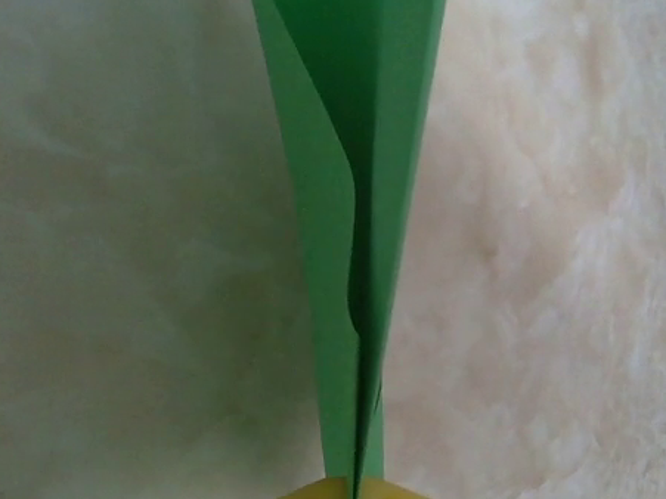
1. From the camera, how far is the point at <46, 15> in cm? Reply in plain English.
Estimated at 10.8 centimeters.
2. Estimate the true distance between the point at <597, 307> and the point at <79, 470>. In cm, please. Reply in plain English.
About 27.0 centimeters apart.
3. The point at <117, 19> from the point at <545, 33>, distance in cm? Reply in plain English.
Around 19.2 centimeters.
4. Who's closer to the camera, the point at <545, 33> or the point at <117, 19>? Reply in plain English.
That would be the point at <117, 19>.
5. I want to know how far the point at <483, 260> is from the camera. In cm, please. Reply in plain English.
The camera is 21.9 centimeters from the point at <483, 260>.
6. Which lies at a shorter distance from the camera: the point at <597, 307> or the point at <79, 470>? Reply in plain English.
The point at <79, 470>, I think.
